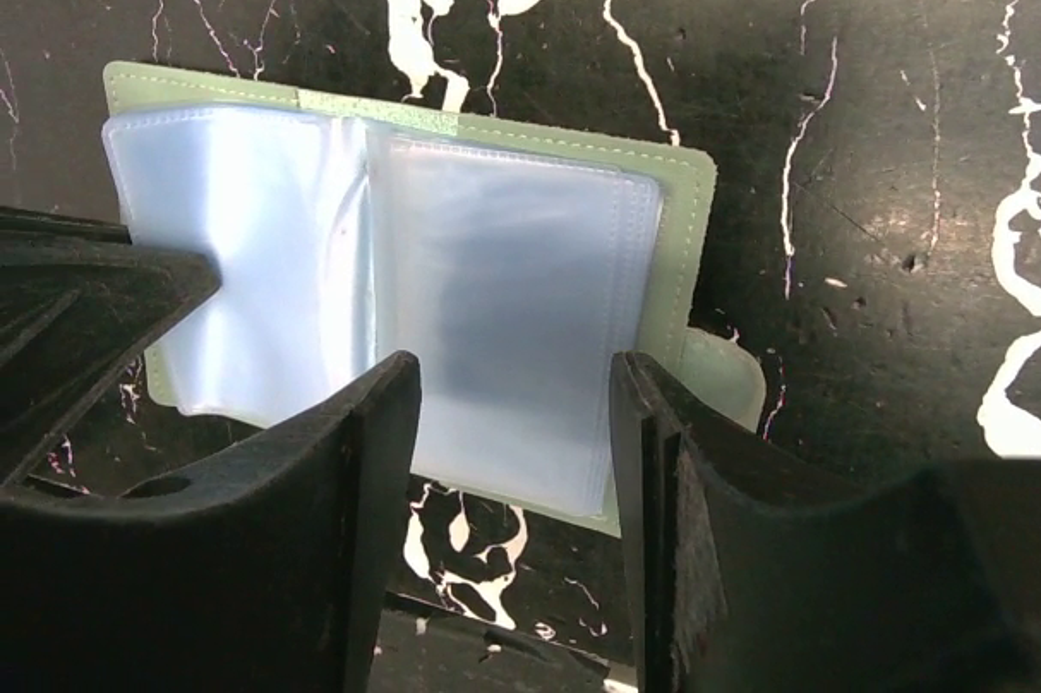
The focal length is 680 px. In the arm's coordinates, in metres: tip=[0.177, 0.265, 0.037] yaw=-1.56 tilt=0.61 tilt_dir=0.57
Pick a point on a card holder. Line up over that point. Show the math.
Card holder: pixel (515, 265)
Where the gripper would land: (536, 336)
Gap right in the image ≈ -0.005 m
Gap up in the image ≈ 0.018 m
Image right, in the arm's axes = (cos(yaw), sin(yaw)) = (cos(-1.56), sin(-1.56)) = (0.011, -1.000)
Image up, in the arm's axes = (-sin(yaw), cos(yaw)) = (1.000, 0.011)
Move = gap right × image right + gap up × image up = -0.005 × (0.011, -1.000) + 0.018 × (1.000, 0.011) = (0.018, 0.005) m
Goal = tip + move = (0.177, 0.265) + (0.018, 0.005) = (0.195, 0.270) m
Distance to move = √(0.018² + 0.005²) = 0.019 m
Lined up to begin with (within 0.02 m)? 0.019 < 0.02, so yes
